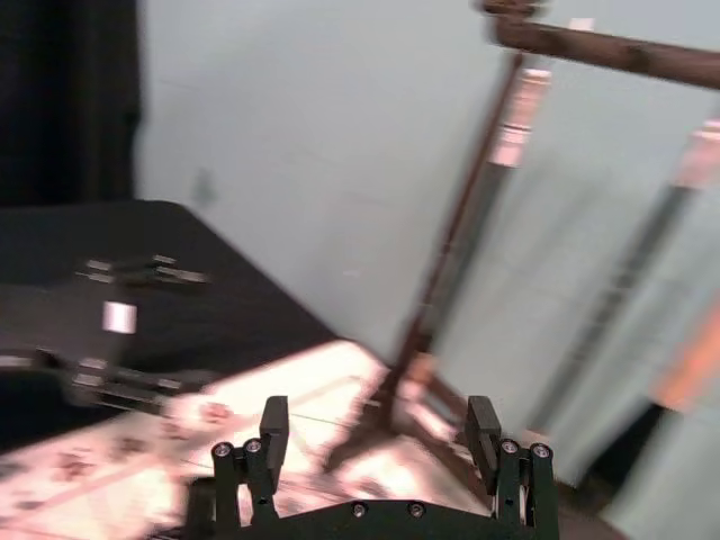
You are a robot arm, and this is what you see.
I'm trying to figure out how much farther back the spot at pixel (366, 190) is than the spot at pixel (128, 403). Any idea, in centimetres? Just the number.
26.2
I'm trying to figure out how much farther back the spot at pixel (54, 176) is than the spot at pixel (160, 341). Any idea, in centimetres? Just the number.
35.2
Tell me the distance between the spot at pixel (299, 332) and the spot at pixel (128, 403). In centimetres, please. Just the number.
22.3
